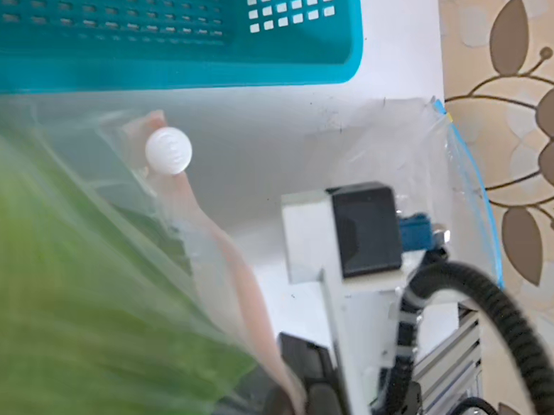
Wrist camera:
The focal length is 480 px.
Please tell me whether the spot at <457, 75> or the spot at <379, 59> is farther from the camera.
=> the spot at <457, 75>
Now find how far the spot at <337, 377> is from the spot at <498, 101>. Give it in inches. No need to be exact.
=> 24 inches
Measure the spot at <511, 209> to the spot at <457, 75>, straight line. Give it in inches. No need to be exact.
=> 8 inches
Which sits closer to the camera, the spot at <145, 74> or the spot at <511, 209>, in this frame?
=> the spot at <145, 74>
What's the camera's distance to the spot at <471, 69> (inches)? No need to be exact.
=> 28 inches
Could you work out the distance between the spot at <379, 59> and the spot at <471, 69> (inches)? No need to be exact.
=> 10 inches
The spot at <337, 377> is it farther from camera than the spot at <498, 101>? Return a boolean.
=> false
